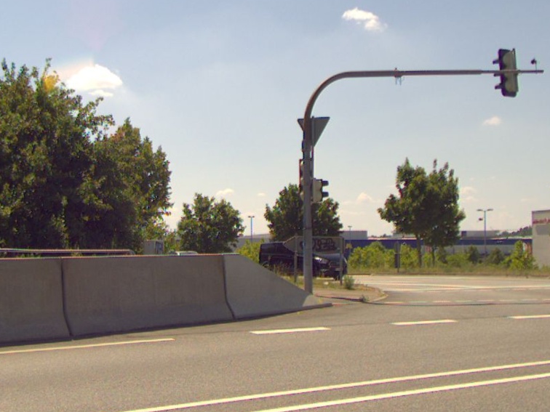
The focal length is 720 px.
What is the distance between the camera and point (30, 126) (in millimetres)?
20087

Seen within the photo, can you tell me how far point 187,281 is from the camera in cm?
1244

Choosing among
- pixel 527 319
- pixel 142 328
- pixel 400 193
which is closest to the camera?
pixel 142 328

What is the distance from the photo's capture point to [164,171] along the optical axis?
38.5 metres

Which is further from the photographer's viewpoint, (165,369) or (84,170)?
(84,170)

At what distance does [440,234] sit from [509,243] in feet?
57.3

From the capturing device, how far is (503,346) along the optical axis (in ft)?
33.0

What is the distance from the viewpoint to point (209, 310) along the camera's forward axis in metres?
12.6

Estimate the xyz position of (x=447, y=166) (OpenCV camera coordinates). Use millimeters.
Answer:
(12651, -2769, 57832)

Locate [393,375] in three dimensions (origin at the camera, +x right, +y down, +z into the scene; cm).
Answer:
(119, 169, 769)

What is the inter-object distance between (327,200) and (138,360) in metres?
62.6

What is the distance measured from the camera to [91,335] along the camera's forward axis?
9.56m

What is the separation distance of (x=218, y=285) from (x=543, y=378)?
6.40m

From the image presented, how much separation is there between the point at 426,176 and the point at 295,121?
40.2 metres

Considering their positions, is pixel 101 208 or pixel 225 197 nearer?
pixel 101 208

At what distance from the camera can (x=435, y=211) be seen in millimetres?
57103

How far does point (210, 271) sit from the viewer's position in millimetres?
12929

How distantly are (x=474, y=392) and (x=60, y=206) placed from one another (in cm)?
1362

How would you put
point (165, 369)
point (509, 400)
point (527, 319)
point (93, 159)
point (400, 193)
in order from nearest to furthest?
point (509, 400) < point (165, 369) < point (527, 319) < point (93, 159) < point (400, 193)

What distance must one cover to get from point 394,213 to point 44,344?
4975 cm

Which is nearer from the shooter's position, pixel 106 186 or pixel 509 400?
pixel 509 400

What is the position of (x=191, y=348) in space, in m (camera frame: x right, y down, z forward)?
(-1.04, 1.71, 8.84)

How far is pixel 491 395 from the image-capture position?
276 inches
